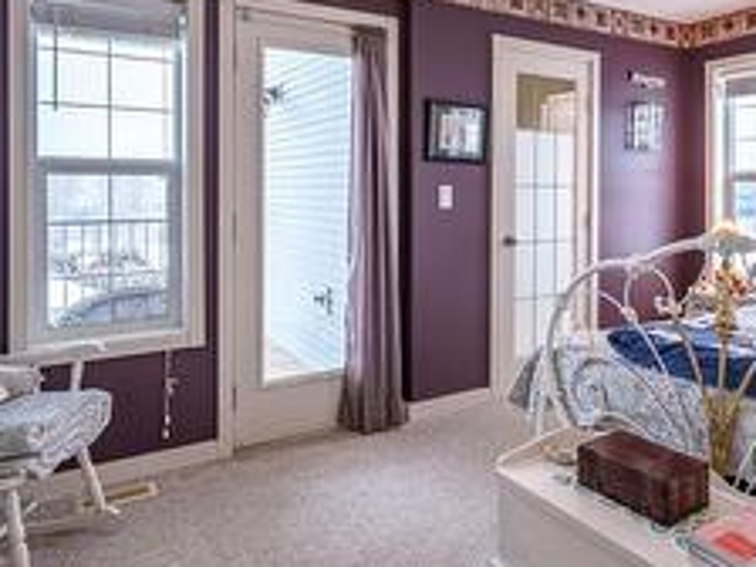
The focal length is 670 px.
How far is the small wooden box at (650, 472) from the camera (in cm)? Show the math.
Endpoints: (576, 451), (709, 504)
Physical size ≈ 35.7 cm
Size in pixels = sqrt((709 - 576)^2 + (504 - 451)^2) = 143 px
Distance from the camera = focal length * physical size / size in pixels = 670 * 35.7 / 143 = 167.3 cm
